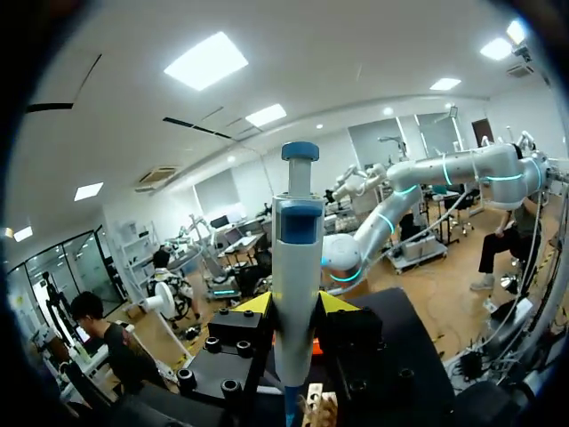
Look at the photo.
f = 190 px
Question: Camera-to-surface at (250, 79) range in centimeters?
Answer: about 159 cm

Question: What's the distance from my viewpoint to the surface at (149, 244) in centimeters?
Answer: about 379 cm

Question: Could you estimate how far the pipette at (295, 235) is from the camera in centimeters?
Answer: about 8 cm

Question: Tell me the distance from the camera to the surface at (307, 137). Use centimeters.
Answer: about 481 cm

